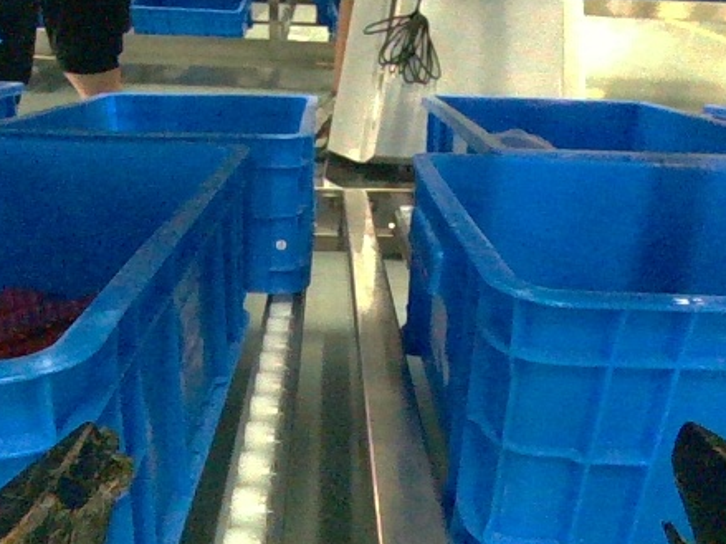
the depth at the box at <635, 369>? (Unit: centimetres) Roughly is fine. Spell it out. twenty-eight centimetres
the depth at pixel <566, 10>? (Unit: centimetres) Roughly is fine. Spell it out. one hundred thirty-eight centimetres
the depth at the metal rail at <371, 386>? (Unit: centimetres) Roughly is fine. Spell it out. fifty centimetres
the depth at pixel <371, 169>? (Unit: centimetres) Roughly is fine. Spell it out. one hundred forty-two centimetres
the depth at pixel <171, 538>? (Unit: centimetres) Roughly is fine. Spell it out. thirty-four centimetres
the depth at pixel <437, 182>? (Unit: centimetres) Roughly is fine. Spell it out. forty-eight centimetres
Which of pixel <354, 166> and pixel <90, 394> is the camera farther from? pixel <354, 166>
